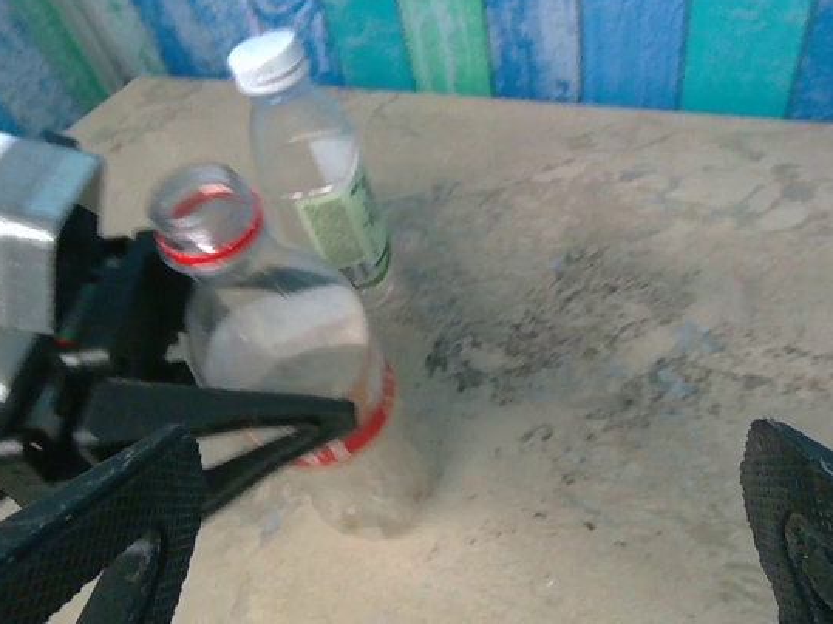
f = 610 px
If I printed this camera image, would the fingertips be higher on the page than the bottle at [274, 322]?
No
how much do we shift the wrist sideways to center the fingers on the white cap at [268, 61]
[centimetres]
Left by 10.7 centimetres
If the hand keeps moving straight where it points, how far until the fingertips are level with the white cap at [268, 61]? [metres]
0.256 metres
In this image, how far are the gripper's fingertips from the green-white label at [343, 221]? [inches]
11.9 inches
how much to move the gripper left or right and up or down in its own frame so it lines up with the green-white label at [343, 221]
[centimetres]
Left by 8.0 centimetres, then down by 8.9 centimetres
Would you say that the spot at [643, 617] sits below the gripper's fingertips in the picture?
Yes
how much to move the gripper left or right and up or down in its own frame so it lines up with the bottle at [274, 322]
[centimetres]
Left by 6.6 centimetres, then down by 4.3 centimetres
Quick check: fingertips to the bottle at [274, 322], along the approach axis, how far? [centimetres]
9.9 centimetres
